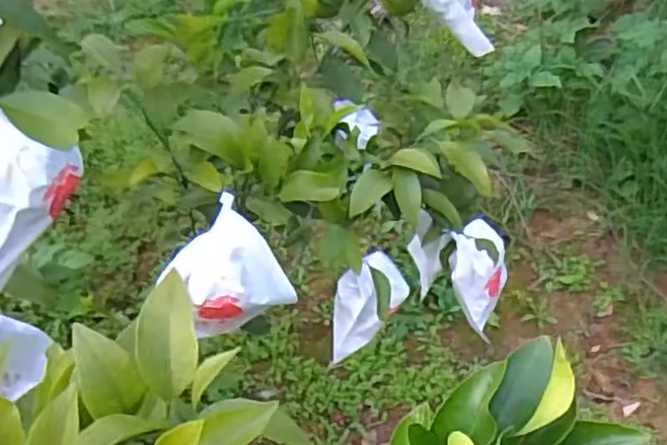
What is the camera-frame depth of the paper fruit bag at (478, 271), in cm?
99.7
